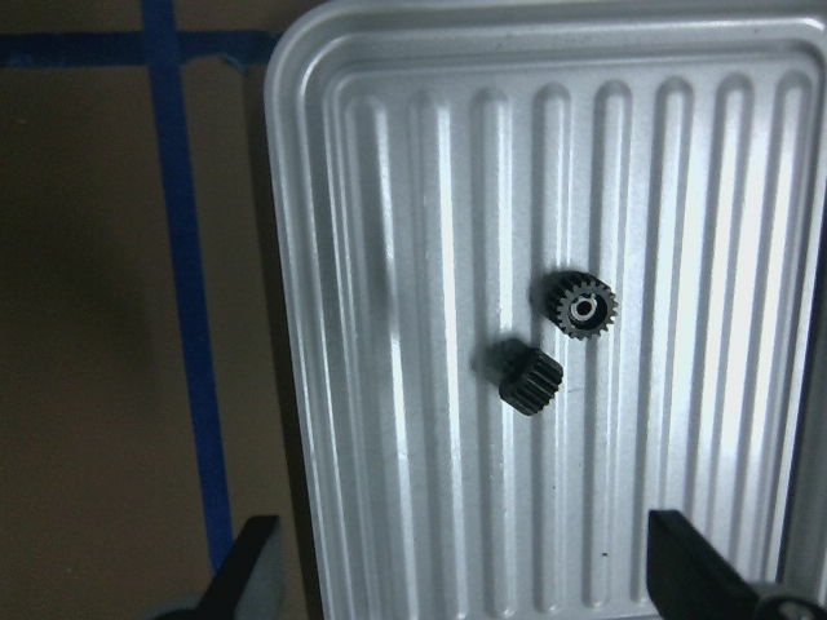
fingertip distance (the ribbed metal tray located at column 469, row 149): 5 inches
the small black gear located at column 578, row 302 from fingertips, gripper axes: 2 inches to the right / 2 inches up / 2 inches forward
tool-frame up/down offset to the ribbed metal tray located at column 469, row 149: 4 inches up
